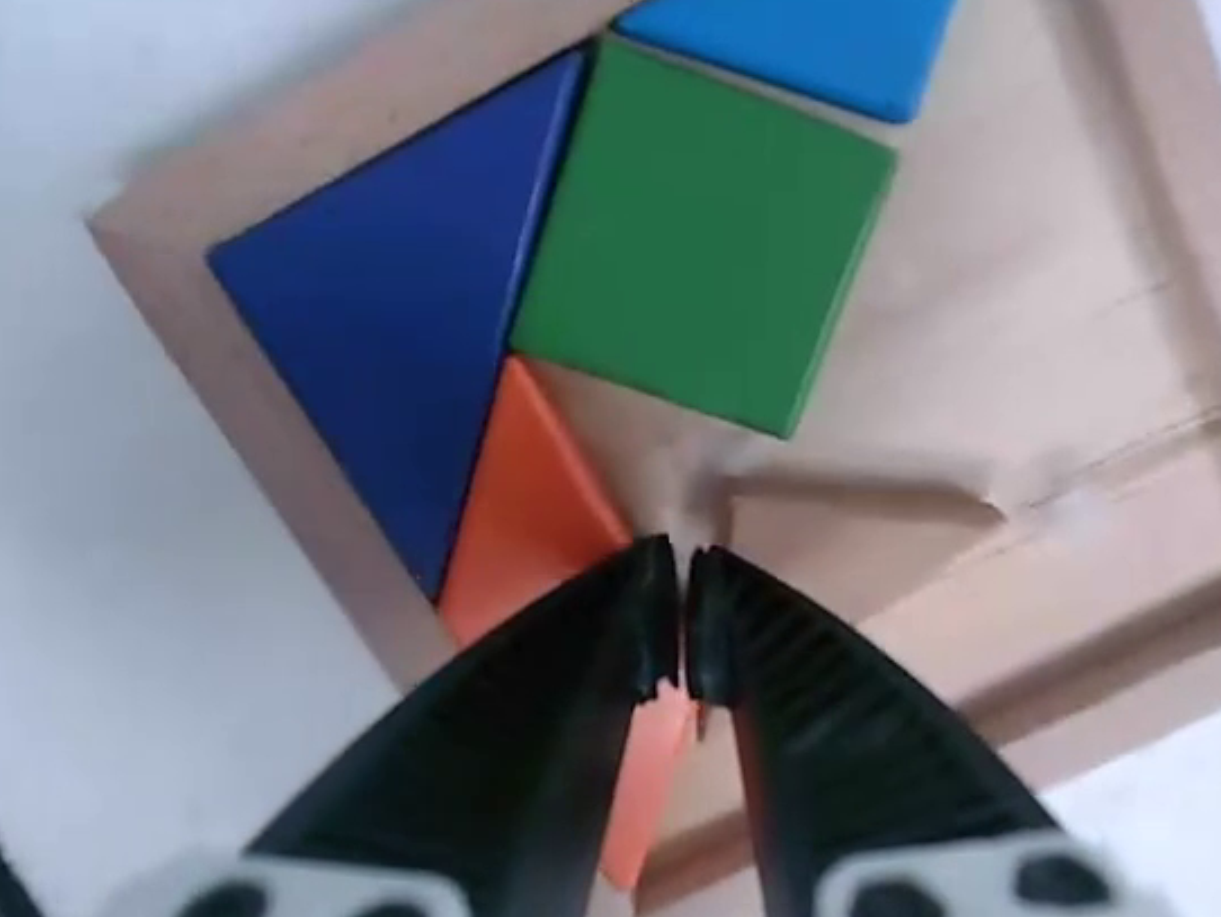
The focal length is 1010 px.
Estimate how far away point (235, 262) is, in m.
0.12
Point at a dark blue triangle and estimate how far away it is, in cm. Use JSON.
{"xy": [404, 323], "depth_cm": 11.7}
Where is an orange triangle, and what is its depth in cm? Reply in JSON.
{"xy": [537, 537], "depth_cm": 12.4}
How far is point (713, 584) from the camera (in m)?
0.12
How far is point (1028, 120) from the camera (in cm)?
12.0
